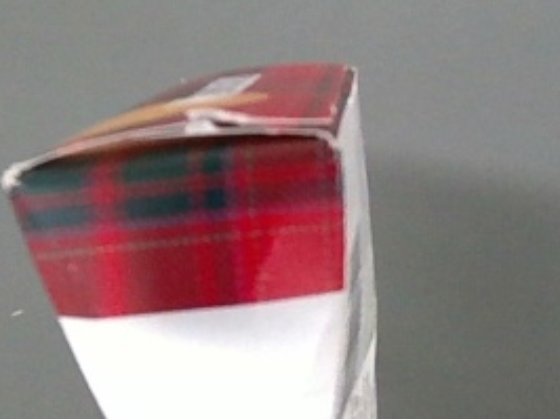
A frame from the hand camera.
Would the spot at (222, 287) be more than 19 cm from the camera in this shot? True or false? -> false
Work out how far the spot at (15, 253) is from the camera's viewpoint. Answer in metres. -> 0.627 m
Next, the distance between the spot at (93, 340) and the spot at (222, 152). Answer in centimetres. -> 2.7 cm
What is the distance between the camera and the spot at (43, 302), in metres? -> 0.635 m
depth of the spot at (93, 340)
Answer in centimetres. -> 9.7 cm
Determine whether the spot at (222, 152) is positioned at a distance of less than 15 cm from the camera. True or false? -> true
